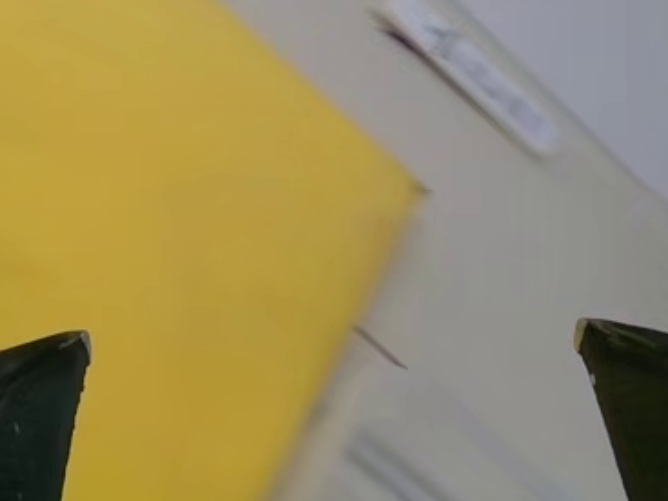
From the viewpoint of this photo, the spot at pixel (277, 51) is 43.5 centimeters away.
Comparing how far the spot at pixel (526, 141) and the spot at pixel (368, 334) are from the camera, the farther is the spot at pixel (526, 141).
The spot at pixel (286, 463) has a depth from the camera of 26.7 centimeters.
Straight-line distance, the spot at pixel (277, 51) to the spot at pixel (286, 463): 26.2 centimeters.
